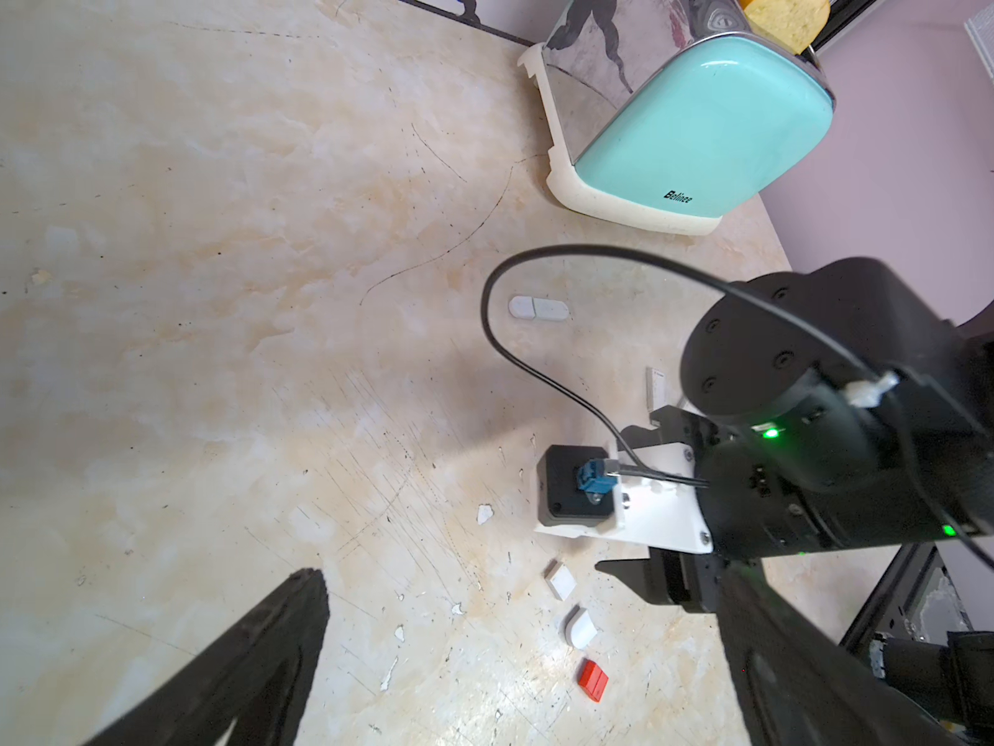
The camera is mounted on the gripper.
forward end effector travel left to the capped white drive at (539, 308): 278 mm
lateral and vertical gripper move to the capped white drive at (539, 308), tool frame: right 20 mm, down 39 mm
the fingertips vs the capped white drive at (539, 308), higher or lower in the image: lower
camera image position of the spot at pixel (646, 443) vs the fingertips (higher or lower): higher
